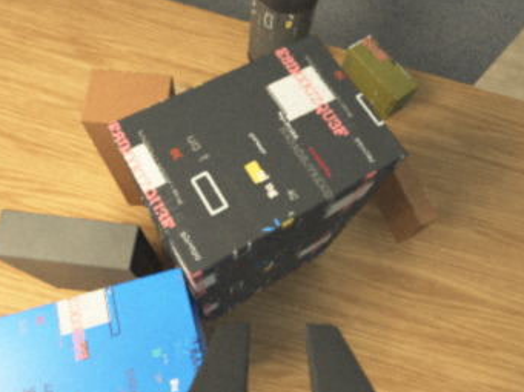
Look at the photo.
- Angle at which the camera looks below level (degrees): 68
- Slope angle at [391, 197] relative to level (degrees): 90
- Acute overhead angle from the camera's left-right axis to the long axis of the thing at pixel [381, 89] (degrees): 54
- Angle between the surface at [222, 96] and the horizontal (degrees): 0
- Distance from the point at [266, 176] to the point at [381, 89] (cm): 31
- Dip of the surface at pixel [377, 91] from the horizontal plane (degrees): 89
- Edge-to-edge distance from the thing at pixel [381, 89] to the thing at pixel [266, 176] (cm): 15
